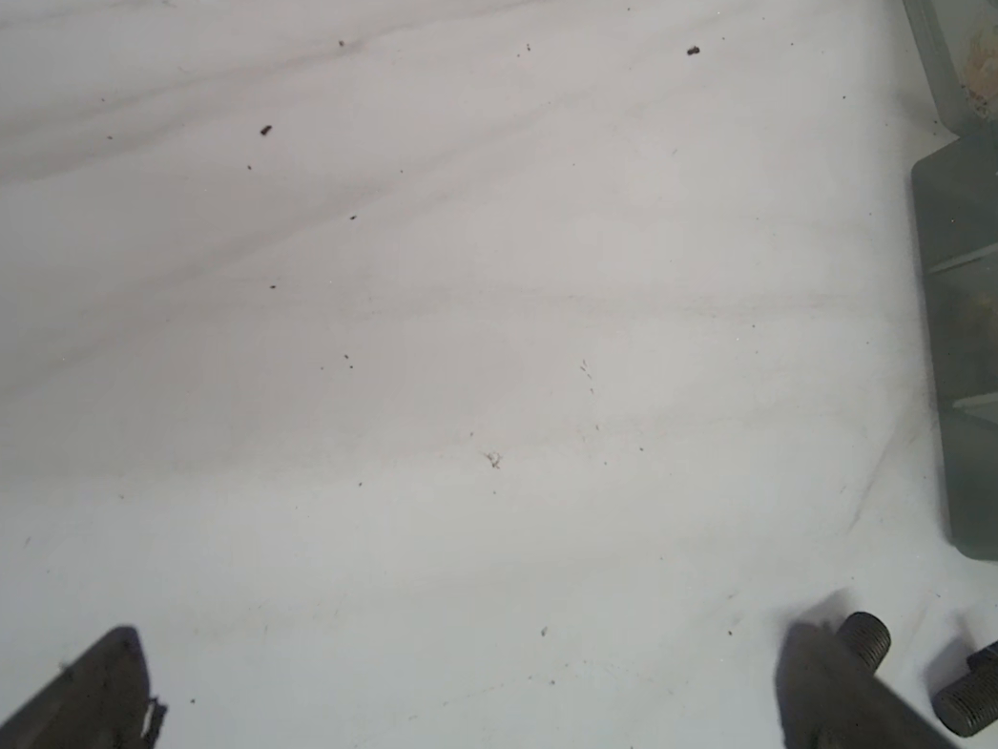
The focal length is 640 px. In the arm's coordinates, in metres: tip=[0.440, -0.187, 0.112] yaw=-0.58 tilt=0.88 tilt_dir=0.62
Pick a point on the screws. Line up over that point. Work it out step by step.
Screws: at (992, 685)
Spot straight below the gripper: (327, 605)
Offset right in the picture ~ 0.257 m
Offset up in the picture ~ -0.036 m
Picture right, in the arm's axes = (cos(yaw), sin(yaw)) = (cos(-0.58), sin(-0.58)) = (0.836, -0.548)
Picture up, in the arm's axes = (-sin(yaw), cos(yaw)) = (0.548, 0.836)
Move = offset right * picture right + offset up * picture up = 0.257 * (0.836, -0.548) + (-0.036) * (0.548, 0.836) = (0.195, -0.171) m
Goal = tip + move = (0.440, -0.187) + (0.195, -0.171) = (0.635, -0.358) m
Distance to move = sqrt(0.195**2 + (-0.171)**2) = 0.259 m
Lined up before the move (within 0.02 m)? 0.259 >= 0.02, so no
